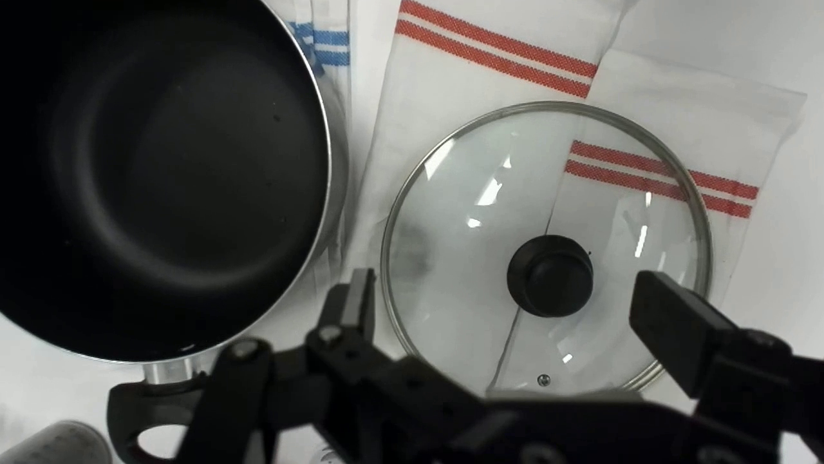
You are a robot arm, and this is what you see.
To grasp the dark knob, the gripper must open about 0.06 m.
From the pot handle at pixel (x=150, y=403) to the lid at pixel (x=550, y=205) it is 0.31 m.
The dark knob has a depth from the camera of 0.33 m.
